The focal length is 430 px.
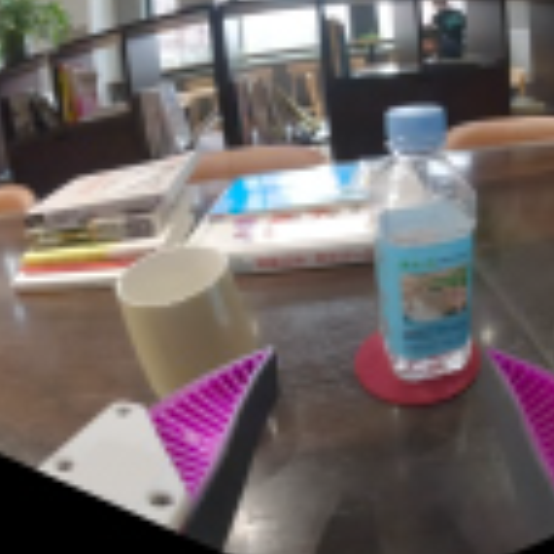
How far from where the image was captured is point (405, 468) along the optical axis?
0.216m

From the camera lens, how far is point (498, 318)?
12.08 inches

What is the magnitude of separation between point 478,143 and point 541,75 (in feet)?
4.684

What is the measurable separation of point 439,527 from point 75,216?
516 millimetres

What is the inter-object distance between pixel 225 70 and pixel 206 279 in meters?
1.311

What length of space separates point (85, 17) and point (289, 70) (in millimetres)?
3071

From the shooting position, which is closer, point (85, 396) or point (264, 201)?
point (85, 396)

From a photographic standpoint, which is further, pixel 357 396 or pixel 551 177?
pixel 551 177

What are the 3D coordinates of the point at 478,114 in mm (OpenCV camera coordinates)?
(795, -637, 1467)

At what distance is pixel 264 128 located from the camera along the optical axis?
1.572 metres

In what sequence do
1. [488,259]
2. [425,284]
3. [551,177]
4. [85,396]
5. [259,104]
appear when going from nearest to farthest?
[425,284] < [85,396] < [488,259] < [551,177] < [259,104]

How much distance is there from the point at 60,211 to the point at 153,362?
13.60 inches

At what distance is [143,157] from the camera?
1.622m

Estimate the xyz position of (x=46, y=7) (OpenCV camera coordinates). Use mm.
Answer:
(-1207, -1153, 1493)

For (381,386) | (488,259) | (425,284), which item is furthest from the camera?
(488,259)

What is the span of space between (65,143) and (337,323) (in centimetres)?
167.7

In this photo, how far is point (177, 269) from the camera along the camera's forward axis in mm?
308

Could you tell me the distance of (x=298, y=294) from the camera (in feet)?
1.315

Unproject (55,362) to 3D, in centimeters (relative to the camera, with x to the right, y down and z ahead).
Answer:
(-21.3, 9.0, 35.6)

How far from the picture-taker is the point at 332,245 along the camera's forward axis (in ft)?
1.392

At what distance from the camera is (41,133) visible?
1573 millimetres

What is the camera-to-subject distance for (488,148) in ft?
2.540

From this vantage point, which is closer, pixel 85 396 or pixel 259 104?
pixel 85 396
